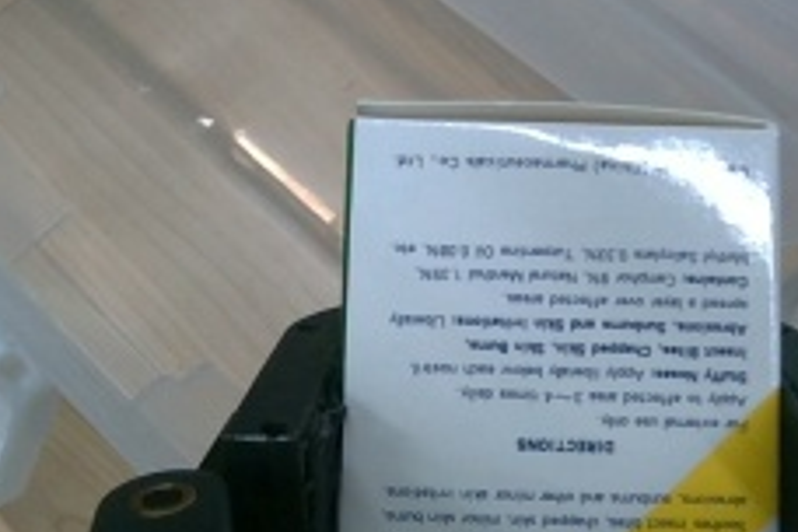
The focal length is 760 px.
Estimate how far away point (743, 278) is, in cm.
8.3
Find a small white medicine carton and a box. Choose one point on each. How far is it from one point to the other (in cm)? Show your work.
Small white medicine carton: at (558, 488), depth ≈ 8.1 cm
Box: at (78, 68), depth ≈ 29.5 cm
Difference across the image ≈ 19.8 cm
Depth difference = 29.5 − 8.1 = 21.4 cm
Distance = √(difference across the image² + depth difference²) = √(19.8² + 21.4²) = 29.2 cm
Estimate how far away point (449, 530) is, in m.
0.081
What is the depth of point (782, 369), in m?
0.085
